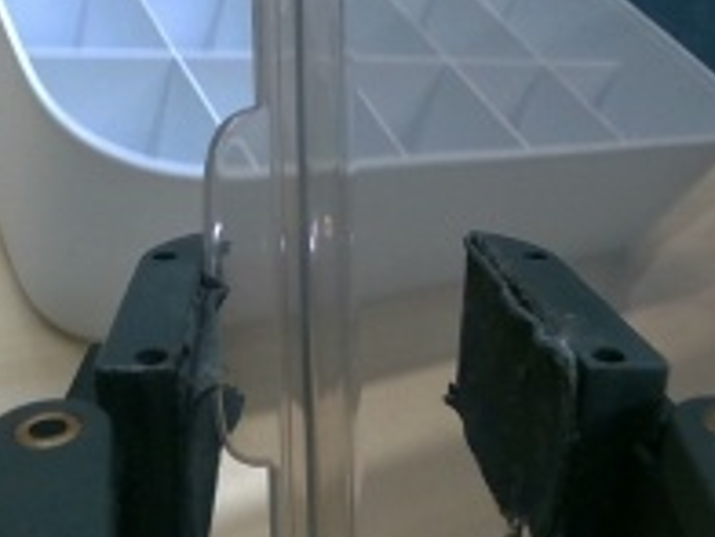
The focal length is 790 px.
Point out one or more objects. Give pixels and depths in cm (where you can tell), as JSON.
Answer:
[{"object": "white compartment tray", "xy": [60, 210], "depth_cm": 19.6}, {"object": "clear plastic lid", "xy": [311, 78]}]

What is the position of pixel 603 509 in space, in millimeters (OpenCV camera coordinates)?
(23, 23, 79)

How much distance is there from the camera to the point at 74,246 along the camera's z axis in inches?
7.92

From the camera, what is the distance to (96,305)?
0.215m

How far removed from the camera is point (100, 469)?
62 millimetres

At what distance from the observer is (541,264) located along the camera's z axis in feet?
0.318

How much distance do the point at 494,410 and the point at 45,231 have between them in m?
0.150

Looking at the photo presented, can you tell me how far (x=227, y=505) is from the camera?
0.216 meters

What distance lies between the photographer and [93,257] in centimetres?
20.2

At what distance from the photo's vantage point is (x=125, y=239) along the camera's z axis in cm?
19.7

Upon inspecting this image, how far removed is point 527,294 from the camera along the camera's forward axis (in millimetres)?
90

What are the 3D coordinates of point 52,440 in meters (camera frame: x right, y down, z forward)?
(-0.026, 0.015, 0.066)
